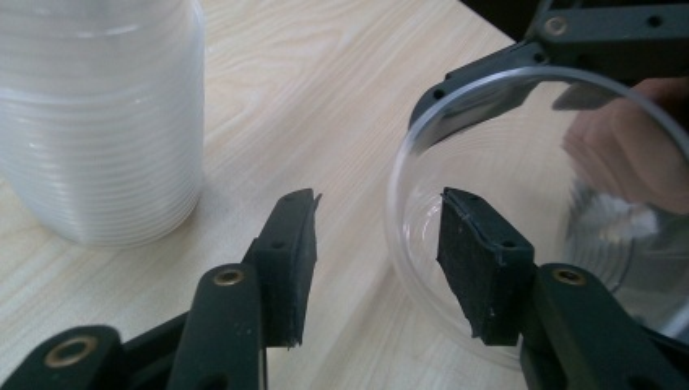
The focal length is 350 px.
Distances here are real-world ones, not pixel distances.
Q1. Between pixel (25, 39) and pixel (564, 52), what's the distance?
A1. 5.0 inches

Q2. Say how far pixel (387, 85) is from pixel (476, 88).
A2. 7.8 inches

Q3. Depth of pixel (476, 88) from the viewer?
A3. 3.6 inches

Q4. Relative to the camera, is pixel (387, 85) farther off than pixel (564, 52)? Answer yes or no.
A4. yes

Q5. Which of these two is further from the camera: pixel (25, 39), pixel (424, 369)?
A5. pixel (424, 369)

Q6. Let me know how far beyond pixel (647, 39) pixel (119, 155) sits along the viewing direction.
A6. 0.9 inches

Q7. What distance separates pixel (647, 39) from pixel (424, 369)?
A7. 6.2 inches

